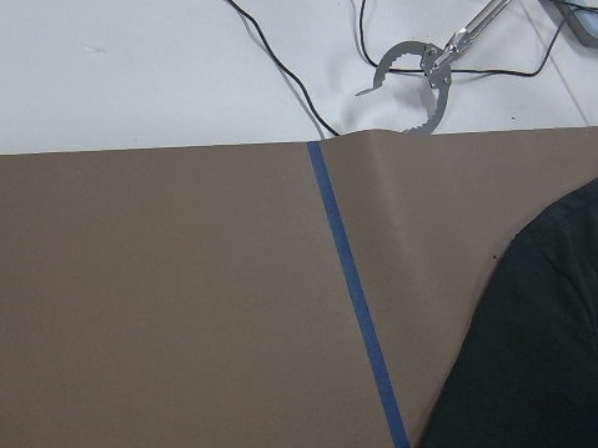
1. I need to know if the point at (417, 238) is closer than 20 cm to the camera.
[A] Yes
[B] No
[B]
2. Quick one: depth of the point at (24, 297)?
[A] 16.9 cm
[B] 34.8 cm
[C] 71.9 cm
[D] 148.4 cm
[B]
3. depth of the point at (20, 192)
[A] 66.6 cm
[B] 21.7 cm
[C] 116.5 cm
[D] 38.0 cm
[D]
